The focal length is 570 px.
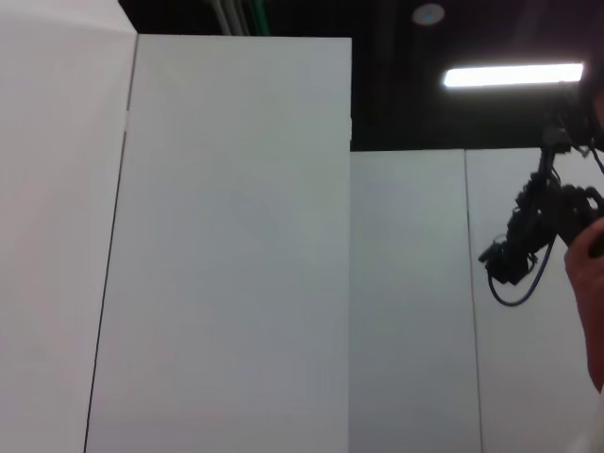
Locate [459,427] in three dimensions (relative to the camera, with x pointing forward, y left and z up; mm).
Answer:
(1422, -401, -486)

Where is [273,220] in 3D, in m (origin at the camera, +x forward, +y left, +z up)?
(0.963, 0.038, 0.015)

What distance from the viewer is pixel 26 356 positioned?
72.0cm

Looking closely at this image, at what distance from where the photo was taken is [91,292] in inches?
35.06

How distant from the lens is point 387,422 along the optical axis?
1.45 m

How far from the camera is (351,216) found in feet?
5.46

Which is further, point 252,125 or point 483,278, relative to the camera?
point 483,278

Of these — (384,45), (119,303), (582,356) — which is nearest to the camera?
(119,303)

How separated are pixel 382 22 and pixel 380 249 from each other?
9.238ft

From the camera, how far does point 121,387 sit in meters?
0.89

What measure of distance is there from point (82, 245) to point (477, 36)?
13.652ft

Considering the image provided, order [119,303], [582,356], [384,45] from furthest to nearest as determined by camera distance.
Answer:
1. [384,45]
2. [582,356]
3. [119,303]

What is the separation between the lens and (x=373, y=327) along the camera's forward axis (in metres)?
1.54

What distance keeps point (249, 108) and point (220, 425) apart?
1.764 feet

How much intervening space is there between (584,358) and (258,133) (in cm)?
102.2

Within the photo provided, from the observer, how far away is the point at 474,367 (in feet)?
4.83

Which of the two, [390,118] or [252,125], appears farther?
[390,118]

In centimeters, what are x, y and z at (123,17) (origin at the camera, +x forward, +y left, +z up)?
(103.2, 30.6, 37.7)

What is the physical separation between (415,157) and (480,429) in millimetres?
766

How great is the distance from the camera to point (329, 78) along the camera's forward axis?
3.432ft

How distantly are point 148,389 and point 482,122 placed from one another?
4.46m

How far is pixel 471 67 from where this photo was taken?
4476 mm

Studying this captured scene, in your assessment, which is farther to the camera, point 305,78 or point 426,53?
point 426,53
